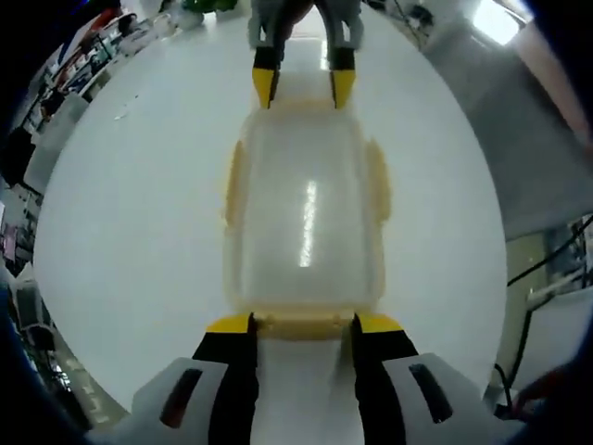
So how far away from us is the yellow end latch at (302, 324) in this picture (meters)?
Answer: About 0.108 meters
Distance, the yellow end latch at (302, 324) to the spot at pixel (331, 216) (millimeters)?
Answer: About 78 millimeters
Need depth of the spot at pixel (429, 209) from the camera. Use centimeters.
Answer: About 14.5 centimeters
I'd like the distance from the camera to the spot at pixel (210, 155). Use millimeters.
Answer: About 163 millimeters
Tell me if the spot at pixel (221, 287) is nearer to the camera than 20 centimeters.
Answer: Yes
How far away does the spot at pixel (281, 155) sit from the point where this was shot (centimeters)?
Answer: About 16.0 centimeters
